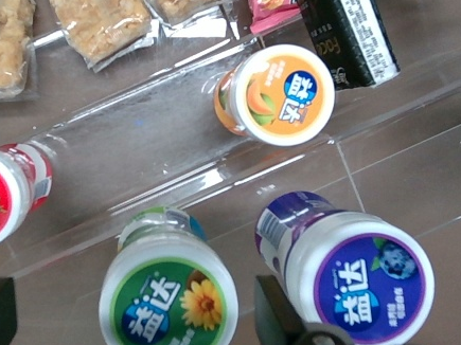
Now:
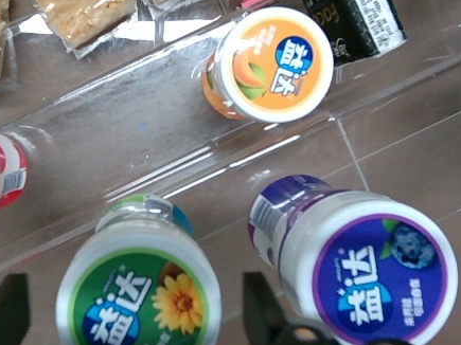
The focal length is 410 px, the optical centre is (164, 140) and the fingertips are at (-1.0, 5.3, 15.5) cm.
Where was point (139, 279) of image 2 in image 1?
[170, 283]
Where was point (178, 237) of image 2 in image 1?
[203, 249]
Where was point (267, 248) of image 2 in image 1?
[273, 256]
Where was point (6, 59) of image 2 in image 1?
[30, 72]
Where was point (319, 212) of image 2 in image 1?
[320, 229]
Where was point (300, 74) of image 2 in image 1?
[305, 104]
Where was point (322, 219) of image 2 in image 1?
[323, 236]
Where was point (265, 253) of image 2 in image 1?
[271, 261]
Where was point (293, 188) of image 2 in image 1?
[296, 205]
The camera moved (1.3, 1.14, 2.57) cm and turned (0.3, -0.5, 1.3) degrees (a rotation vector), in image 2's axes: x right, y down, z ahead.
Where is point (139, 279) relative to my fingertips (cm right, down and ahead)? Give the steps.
Match in image 1: (170, 283)
Lens distortion: small
Corrected for the turn = (170, 283) rotated by (-0.3, 0.5, -1.3) degrees = (177, 285)
Disparity in x = 177 - 139 = 38 px
Pixels from centre = 177 - 164 = 13 px
Depth = (focal length * move right - pixels from centre * move ahead) / disparity = (410 * 1.3 - 13 * 2.57) / 38 = (533 - 33.41) / 38 = 499.59 / 38 = 13.1 cm
Right of the camera = (x - centre x) * depth / focal length = (139 - 164) * 13.1 / 410 = -0.8 cm
Down from the camera = (y - centre y) * depth / focal length = (279 - 140) * 13.1 / 410 = 4.4 cm
Offset = (right, down, depth) - fingertips = (-0.8, 4.4, 13.1) - (-1.0, 5.3, 15.5) = (0.2, -0.9, -2.4) cm
Would closing now pinch that exact spot? maybe
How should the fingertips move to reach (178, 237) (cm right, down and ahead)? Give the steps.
Match in image 1: (203, 249)
Lens distortion: small
Corrected for the turn = (203, 249) rotated by (-0.3, 0.5, -1.3) degrees = (209, 250)
Disparity in x = 209 - 178 = 31 px
Pixels from centre = 209 - 164 = 45 px
Depth = (focal length * move right - pixels from centre * move ahead) / disparity = (410 * 1.3 - 45 * 2.57) / 31 = (533 - 115.65) / 31 = 417.35 / 31 = 13.5 cm
Right of the camera = (x - centre x) * depth / focal length = (178 - 164) * 13.5 / 410 = 0.5 cm
Down from the camera = (y - centre y) * depth / focal length = (237 - 140) * 13.5 / 410 = 3.2 cm
Offset = (right, down, depth) - fingertips = (0.5, 3.2, 13.5) - (-1.0, 5.3, 15.5) = (1.5, -2.1, -2.0) cm
Would closing now pinch that exact spot? no
